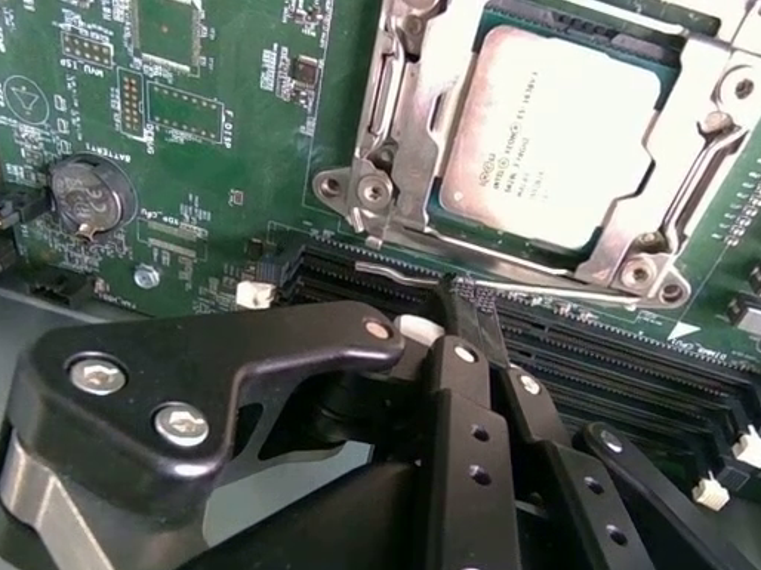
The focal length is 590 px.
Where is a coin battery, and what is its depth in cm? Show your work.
Pixel: (86, 196)
Opposite edges: (77, 155), (105, 233)
Apparent size = sqrt((105 - 77)^2 + (233 - 155)^2) = 83 px
Actual size ≈ 2.2 cm
Distance from the camera = focal length * actual size / apparent size = 590 * 2.2 / 83 = 15.6 cm
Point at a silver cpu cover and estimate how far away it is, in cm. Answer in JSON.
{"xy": [394, 135], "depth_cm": 13.7}
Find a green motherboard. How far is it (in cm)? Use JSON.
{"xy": [209, 129], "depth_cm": 15.0}
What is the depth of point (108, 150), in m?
0.16
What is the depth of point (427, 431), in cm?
9.5
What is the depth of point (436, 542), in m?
0.07
